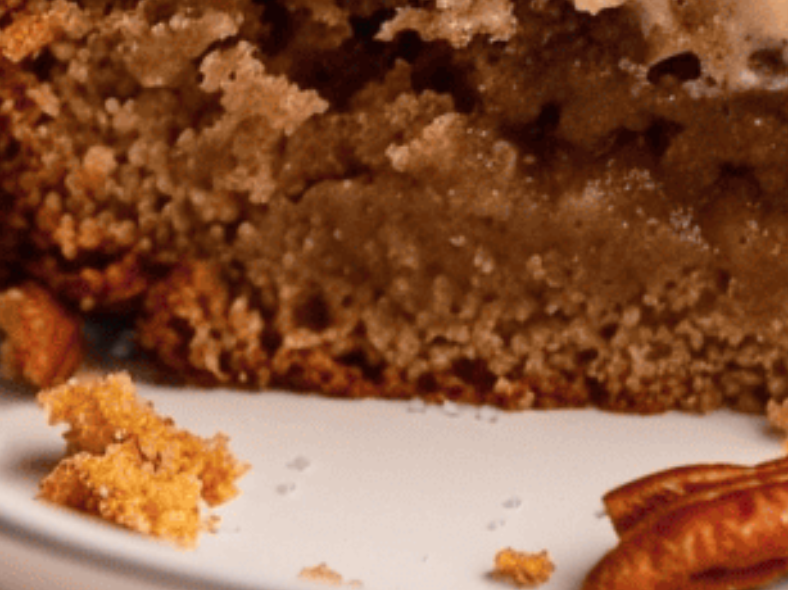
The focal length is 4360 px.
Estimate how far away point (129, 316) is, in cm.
33.9
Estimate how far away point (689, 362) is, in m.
0.336
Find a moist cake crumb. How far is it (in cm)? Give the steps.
Position in the image: (134, 463)
Opposite edges: (39, 404), (216, 506)
Span in pixels = √((216 − 39)² + (506 − 404)²) = 204 px
Real span ≈ 1.5 cm
Depth = focal length × real span ÷ span in pixels = 4360 × 1.5 ÷ 204 = 32.1 cm
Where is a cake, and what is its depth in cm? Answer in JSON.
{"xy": [596, 19], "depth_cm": 32.9}
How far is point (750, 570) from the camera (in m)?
0.303
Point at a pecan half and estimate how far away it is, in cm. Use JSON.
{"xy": [740, 527], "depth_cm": 30.5}
